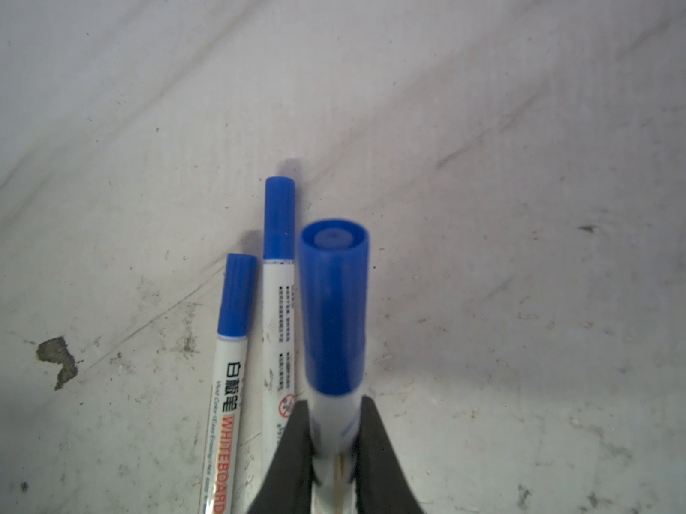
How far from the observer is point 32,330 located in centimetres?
16.4

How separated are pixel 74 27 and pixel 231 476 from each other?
0.825ft

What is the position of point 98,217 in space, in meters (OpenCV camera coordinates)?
(-0.138, -0.021, 0.156)

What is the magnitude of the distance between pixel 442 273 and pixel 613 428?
0.251 feet

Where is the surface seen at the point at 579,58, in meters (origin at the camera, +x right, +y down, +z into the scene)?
(0.090, -0.072, 0.112)

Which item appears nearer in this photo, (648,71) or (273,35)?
(648,71)

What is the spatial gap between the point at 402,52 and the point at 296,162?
0.064 metres

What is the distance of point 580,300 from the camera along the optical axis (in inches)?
4.37

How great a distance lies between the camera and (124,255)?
0.152 m

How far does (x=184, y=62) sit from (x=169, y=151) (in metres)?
0.045

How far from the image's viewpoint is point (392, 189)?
0.125 m

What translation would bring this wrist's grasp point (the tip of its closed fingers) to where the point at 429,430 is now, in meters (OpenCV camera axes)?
(0.040, 0.018, 0.025)

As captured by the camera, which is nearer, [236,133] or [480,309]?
[480,309]

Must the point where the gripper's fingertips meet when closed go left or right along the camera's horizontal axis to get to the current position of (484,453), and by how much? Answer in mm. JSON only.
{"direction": "right", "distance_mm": 60}

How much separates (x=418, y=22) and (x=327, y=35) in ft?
0.133

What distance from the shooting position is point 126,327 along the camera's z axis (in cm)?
15.1

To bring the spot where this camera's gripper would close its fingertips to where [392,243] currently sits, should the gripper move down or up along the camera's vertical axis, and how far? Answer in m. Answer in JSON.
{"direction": "up", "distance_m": 0.054}

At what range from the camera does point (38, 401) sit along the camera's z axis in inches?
6.37

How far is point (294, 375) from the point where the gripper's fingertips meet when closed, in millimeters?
35

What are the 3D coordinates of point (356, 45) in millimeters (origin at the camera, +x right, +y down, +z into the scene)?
(6, -90, 129)

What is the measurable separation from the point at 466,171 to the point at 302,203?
0.071 meters

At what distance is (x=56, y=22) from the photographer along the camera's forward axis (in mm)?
167

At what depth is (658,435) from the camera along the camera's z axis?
106mm

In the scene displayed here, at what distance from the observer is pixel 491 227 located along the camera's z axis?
11.7 cm
